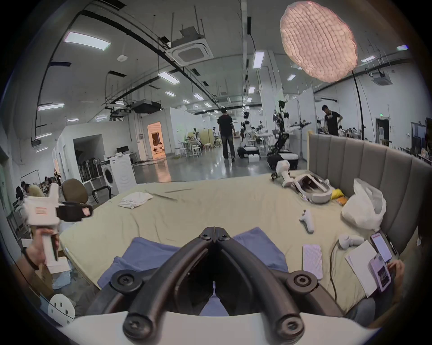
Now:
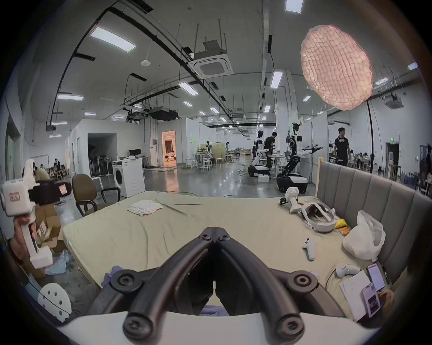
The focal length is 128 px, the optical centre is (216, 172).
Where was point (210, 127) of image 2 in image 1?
[196, 114]
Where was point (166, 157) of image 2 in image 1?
[154, 150]
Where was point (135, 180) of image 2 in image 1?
[126, 177]
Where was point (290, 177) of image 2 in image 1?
[280, 154]
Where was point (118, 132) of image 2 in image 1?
[103, 132]
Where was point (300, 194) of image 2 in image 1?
[291, 169]
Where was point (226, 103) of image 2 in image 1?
[209, 88]
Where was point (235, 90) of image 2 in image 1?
[217, 75]
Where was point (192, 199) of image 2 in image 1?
[182, 185]
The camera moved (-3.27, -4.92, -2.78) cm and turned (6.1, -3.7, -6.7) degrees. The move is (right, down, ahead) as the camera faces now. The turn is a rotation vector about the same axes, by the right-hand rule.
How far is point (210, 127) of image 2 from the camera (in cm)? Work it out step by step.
Same point in image 1: (196, 114)
Lens distortion: too large to triangulate
Depth by eye ~ 784.8 cm
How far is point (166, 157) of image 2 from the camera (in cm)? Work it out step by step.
Same point in image 1: (154, 150)
Lens distortion: too large to triangulate
Depth by eye ~ 769.9 cm
